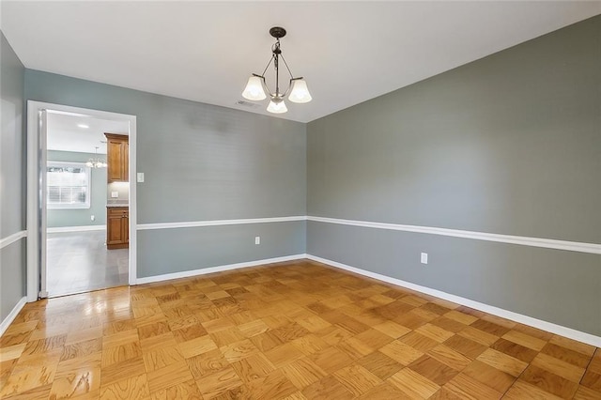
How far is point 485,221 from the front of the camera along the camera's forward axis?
2.67 metres

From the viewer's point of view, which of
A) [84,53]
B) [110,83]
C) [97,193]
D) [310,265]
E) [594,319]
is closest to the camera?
[594,319]

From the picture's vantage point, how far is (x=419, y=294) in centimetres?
315

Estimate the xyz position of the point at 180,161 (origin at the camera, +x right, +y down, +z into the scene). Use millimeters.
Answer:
(-1644, -535, 3752)

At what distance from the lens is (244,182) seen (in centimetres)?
431

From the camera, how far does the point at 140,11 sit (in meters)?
1.99

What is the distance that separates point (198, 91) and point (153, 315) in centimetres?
265

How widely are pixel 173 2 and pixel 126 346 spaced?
2.51 metres

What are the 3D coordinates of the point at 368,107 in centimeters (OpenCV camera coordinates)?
(95, -129, 381)

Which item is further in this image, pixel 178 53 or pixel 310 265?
pixel 310 265

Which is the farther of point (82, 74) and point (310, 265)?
point (310, 265)

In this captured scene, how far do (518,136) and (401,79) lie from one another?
133cm

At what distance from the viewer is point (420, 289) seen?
3.23 meters

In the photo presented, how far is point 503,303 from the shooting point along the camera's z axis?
256 centimetres

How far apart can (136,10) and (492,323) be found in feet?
12.6

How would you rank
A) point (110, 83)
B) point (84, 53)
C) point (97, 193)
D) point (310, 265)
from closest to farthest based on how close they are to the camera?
point (84, 53) → point (110, 83) → point (310, 265) → point (97, 193)

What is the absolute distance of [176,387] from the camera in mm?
1618

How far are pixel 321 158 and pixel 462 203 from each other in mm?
2384

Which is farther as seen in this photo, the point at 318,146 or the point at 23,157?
the point at 318,146

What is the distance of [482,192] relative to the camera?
269 centimetres

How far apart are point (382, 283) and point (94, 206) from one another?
30.3 ft

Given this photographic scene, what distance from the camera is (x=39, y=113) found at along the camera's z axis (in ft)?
9.66

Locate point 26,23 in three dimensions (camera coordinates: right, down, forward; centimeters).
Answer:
(-216, -139, 215)
